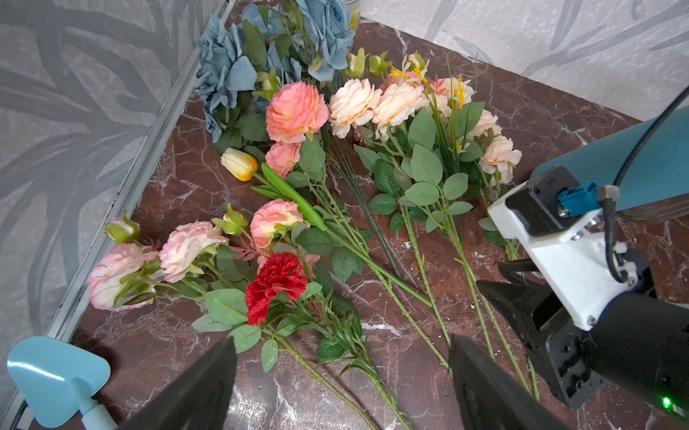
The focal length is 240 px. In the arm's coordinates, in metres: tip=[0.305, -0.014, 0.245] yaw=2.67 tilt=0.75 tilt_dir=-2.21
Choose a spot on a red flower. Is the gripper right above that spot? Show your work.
Red flower: at (281, 273)
Where the gripper would land: (318, 306)
Offset right in the image ≈ -0.041 m
Offset up in the image ≈ 0.033 m
Image right, in the arm's axes = (cos(yaw), sin(yaw)) = (cos(2.67), sin(2.67)) = (-0.891, 0.454)
Image up, in the arm's axes = (-sin(yaw), cos(yaw)) = (-0.454, -0.891)
Move = offset right × image right + offset up × image up = -0.041 × (-0.891, 0.454) + 0.033 × (-0.454, -0.891) = (0.022, -0.048) m
Target = tip + move = (0.305, -0.014) + (0.022, -0.048) = (0.327, -0.062) m
Distance to move = √(0.022² + (-0.048)²) = 0.053 m
Lined up (within 0.02 m)? 0.053 ≥ 0.02, so no
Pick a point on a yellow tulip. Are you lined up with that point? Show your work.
Yellow tulip: at (238, 162)
Where the gripper would land: (318, 306)
Offset right in the image ≈ -0.104 m
Offset up in the image ≈ 0.162 m
Image right, in the arm's axes = (cos(yaw), sin(yaw)) = (cos(2.67), sin(2.67)) = (-0.891, 0.454)
Image up, in the arm's axes = (-sin(yaw), cos(yaw)) = (-0.454, -0.891)
Move = offset right × image right + offset up × image up = -0.104 × (-0.891, 0.454) + 0.162 × (-0.454, -0.891) = (0.019, -0.192) m
Target = tip + move = (0.305, -0.014) + (0.019, -0.192) = (0.324, -0.206) m
Distance to move = √(0.019² + (-0.192)²) = 0.193 m
Lined up (within 0.02 m)? 0.193 ≥ 0.02, so no
